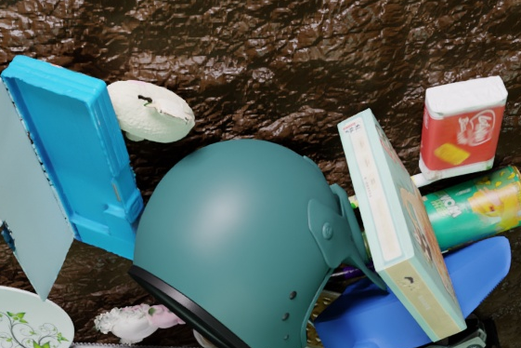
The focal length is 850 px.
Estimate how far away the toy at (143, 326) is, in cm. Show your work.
Endpoints: (97, 329), (180, 319)
Physical span ≈ 10.4 cm
Span in the image = √((180 - 97)² + (329 - 319)²) = 84 px
Distance = focal length · physical span / span in the image = 850 · 10.4 / 84 = 105.2 cm
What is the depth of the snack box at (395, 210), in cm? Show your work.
Endpoints: (350, 117), (441, 339)
Physical span ≈ 23.5 cm
Span in the image = √((441 - 350)² + (339 - 117)²) = 240 px
Distance = focal length · physical span / span in the image = 850 · 23.5 / 240 = 83.2 cm
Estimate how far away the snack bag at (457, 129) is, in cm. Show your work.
Endpoints: (462, 81), (462, 175)
Physical span ≈ 9.5 cm
Span in the image = 175 - 81 = 94 px
Distance = focal length · physical span / span in the image = 850 · 9.5 / 94 = 85.9 cm
